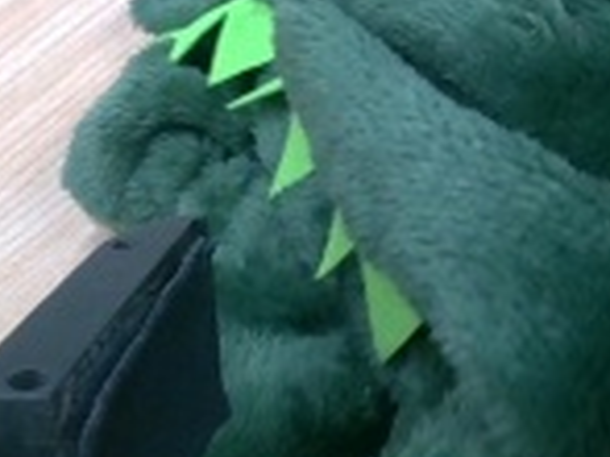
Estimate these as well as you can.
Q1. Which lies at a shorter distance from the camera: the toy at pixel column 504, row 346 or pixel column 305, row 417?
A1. The toy at pixel column 504, row 346

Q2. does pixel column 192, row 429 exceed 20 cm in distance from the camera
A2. No

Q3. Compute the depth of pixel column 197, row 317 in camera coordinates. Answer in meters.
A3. 0.095 m

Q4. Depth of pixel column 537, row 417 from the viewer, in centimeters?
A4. 7.6 cm

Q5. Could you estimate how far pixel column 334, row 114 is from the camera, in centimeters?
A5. 8.9 cm

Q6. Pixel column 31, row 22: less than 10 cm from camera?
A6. No

